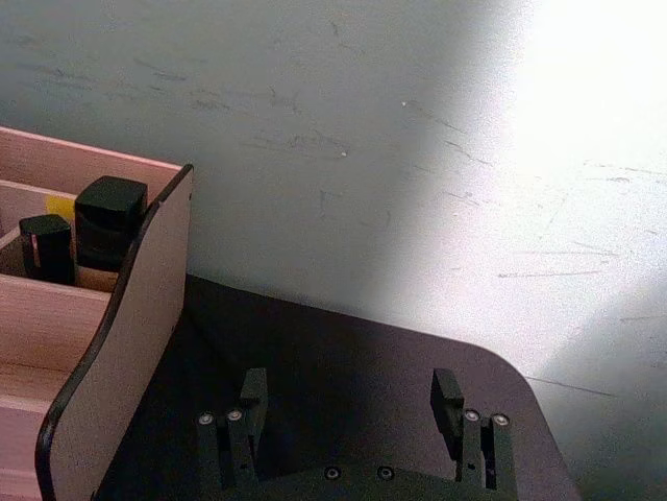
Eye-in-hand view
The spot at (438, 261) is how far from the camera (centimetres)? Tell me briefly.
40.0 centimeters or so.
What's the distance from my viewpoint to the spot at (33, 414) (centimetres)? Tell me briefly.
Roughly 16.8 centimeters.
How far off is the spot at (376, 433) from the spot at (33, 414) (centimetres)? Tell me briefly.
They're about 21.7 centimeters apart.
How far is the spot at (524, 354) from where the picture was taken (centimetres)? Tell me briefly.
45.7 centimeters, roughly.
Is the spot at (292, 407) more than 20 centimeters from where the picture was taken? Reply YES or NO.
YES
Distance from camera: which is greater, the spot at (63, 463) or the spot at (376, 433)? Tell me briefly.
The spot at (376, 433), I'd say.
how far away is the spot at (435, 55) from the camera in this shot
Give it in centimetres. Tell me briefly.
Maybe 31.1 centimeters.
